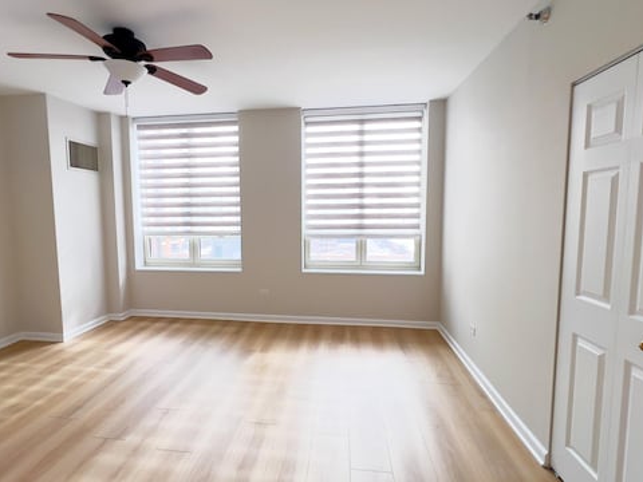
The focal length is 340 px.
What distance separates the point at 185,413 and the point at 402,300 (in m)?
2.74

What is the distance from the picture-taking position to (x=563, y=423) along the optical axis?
1905mm

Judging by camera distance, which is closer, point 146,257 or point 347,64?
point 347,64

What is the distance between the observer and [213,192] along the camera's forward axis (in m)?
4.40

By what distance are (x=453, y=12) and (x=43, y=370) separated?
4304mm

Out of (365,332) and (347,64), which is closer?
(347,64)

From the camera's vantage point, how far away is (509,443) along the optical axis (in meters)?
2.21

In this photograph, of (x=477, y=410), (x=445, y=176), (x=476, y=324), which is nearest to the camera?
(x=477, y=410)

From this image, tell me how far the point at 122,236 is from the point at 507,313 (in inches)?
173

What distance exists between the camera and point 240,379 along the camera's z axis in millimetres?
2899

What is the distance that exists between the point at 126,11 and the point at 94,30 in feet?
1.33

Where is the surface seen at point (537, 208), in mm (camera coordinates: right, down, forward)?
(1257, -194, 2106)

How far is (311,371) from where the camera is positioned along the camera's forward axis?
3070 mm

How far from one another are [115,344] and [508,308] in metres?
3.76

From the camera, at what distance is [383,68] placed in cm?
300

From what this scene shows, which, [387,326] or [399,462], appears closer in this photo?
[399,462]

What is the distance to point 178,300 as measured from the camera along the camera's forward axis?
14.7 ft

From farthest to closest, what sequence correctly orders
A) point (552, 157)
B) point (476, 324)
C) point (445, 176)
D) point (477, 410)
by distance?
point (445, 176) → point (476, 324) → point (477, 410) → point (552, 157)

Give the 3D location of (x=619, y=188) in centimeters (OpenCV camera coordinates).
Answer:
(126, -23, 156)

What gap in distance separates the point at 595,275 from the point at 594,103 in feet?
2.63

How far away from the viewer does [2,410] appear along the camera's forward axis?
234cm

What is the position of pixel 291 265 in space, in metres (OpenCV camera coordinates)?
(-0.40, 0.31, 4.30)

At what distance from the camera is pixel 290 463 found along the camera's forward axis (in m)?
1.95
